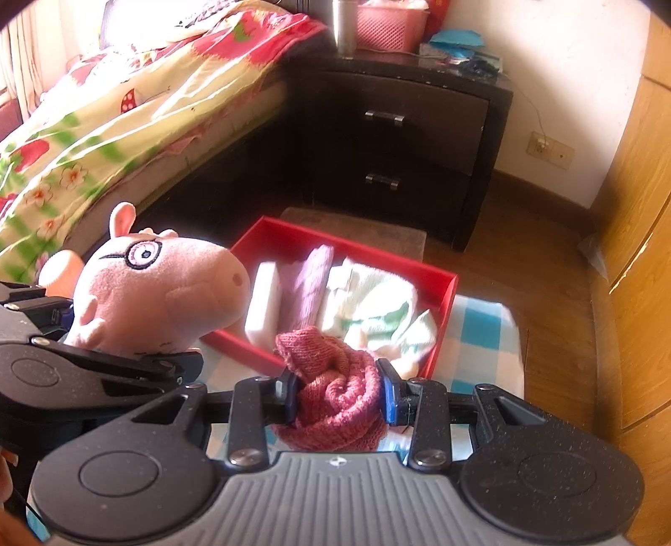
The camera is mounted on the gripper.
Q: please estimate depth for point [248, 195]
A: About 76.8 centimetres.
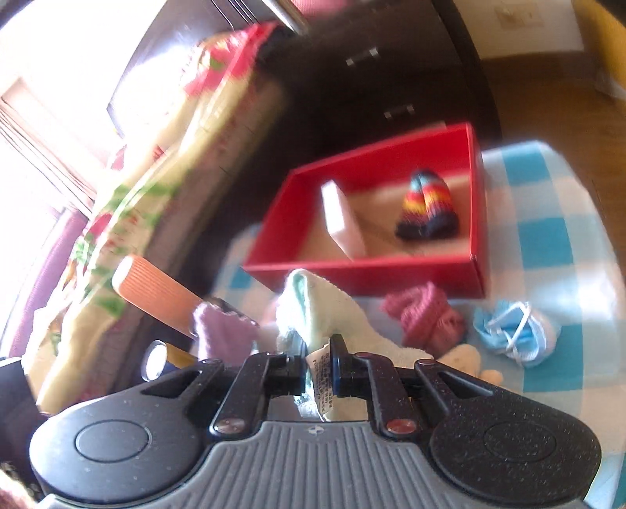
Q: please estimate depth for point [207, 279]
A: About 55.9 centimetres.
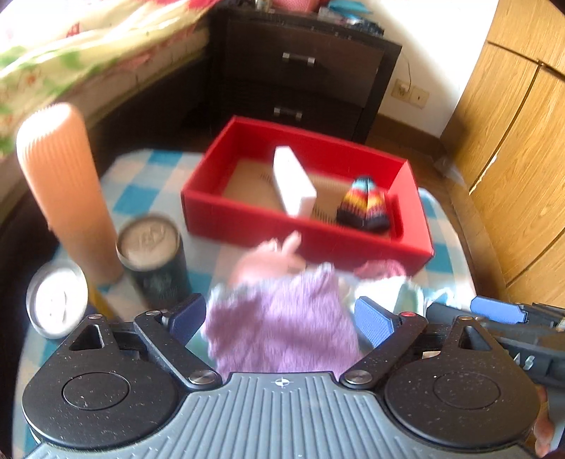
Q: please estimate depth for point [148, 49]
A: About 36.7 centimetres.
